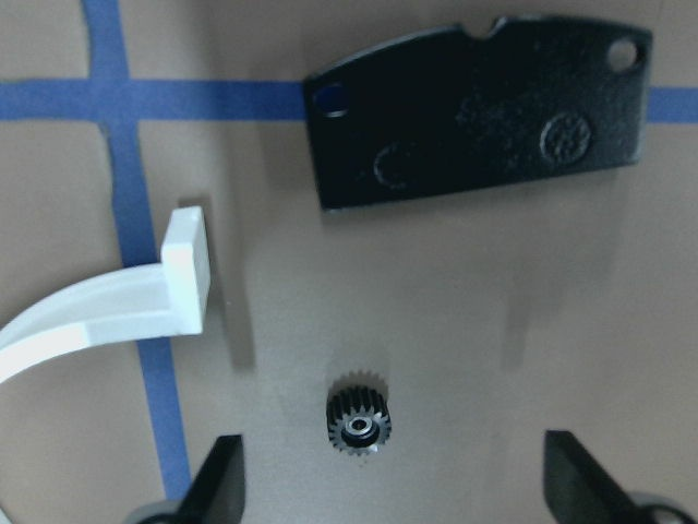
Cam-frame end effector up/down to face the white curved strip at pixel (154, 300): Up
the white curved strip at pixel (154, 300) horizontal side vs hand: Left
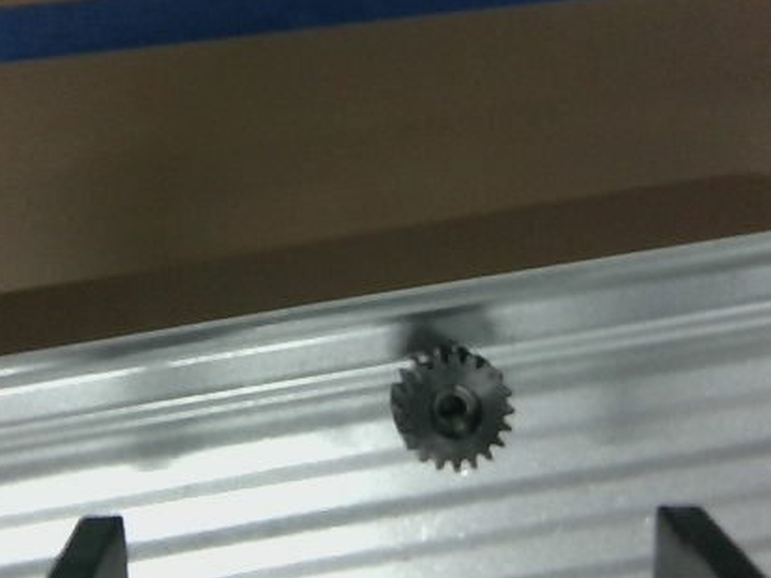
Cam-frame end effector up/down to face the ribbed silver tray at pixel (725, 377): Up
the ribbed silver tray horizontal side vs hand: Right
